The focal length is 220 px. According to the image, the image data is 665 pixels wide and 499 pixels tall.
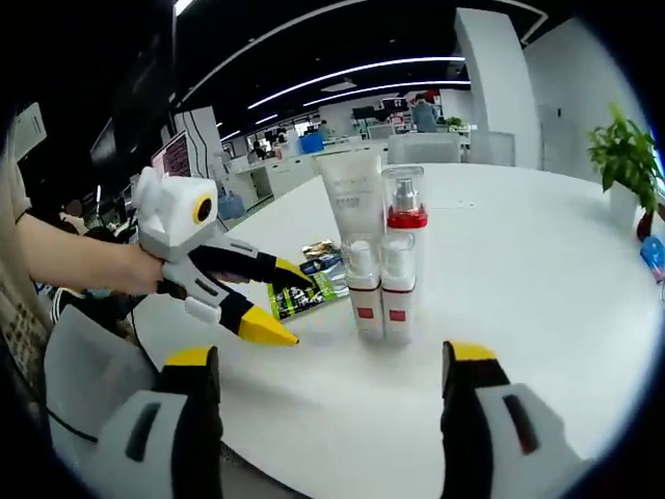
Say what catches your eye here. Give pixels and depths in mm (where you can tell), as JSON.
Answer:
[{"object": "round white table", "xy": [540, 270]}, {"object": "red collar", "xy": [404, 224], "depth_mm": 181}, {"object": "tall white squeeze tube", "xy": [351, 198], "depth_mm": 198}]

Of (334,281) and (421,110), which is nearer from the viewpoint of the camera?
(334,281)

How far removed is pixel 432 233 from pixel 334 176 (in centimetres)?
27.7

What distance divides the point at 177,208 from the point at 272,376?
194 millimetres

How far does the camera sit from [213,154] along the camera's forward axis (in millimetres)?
3692

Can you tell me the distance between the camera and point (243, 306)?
0.160m

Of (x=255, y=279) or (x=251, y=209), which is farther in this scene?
(x=251, y=209)

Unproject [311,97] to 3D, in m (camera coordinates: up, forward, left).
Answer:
(4.048, 4.797, 0.499)

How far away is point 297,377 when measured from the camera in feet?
0.659

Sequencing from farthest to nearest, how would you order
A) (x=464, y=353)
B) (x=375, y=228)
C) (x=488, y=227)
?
(x=488, y=227)
(x=375, y=228)
(x=464, y=353)

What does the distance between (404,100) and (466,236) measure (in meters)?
4.845

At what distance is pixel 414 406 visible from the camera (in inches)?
5.73

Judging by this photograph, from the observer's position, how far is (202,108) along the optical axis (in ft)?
11.170

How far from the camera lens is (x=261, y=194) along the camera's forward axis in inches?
151.92

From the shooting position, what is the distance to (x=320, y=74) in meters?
3.656

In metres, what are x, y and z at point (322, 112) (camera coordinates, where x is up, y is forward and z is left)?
(3.647, 5.040, 0.195)

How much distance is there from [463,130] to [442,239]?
4792 mm

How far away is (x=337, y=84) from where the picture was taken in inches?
167.91
